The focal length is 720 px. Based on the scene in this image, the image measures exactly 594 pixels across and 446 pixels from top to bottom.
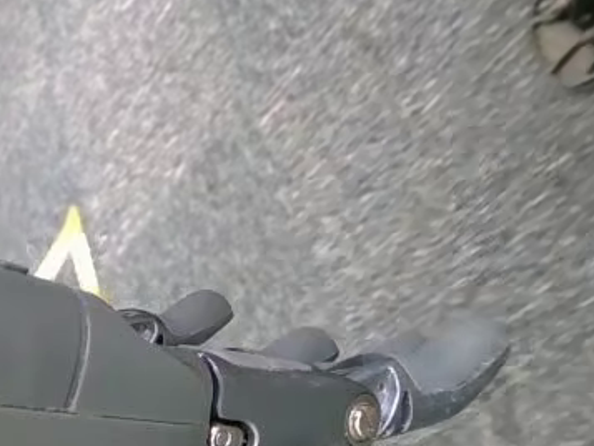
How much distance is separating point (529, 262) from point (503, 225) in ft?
0.067

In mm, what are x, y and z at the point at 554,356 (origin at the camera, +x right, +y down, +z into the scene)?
(107, 55, 300)

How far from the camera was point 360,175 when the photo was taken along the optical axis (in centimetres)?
39.1

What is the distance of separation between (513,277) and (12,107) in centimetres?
69.4

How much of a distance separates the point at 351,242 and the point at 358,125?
2.52 inches

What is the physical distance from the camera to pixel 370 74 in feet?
1.267

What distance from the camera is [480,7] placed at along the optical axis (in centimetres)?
32.9

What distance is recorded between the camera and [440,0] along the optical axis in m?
0.348

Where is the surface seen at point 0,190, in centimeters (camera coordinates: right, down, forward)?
(-35.3, -4.0, 85.6)

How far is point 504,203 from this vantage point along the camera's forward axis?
1.047ft

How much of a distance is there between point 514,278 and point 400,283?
0.068 meters

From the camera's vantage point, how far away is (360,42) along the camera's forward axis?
1.283 feet

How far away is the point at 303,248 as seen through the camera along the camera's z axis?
42.6 cm

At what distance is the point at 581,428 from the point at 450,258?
9.2 centimetres

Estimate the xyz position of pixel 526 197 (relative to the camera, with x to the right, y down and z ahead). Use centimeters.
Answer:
(10.0, -1.2, 31.0)

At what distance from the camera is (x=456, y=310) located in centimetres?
34.0

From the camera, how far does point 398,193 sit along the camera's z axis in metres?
0.369
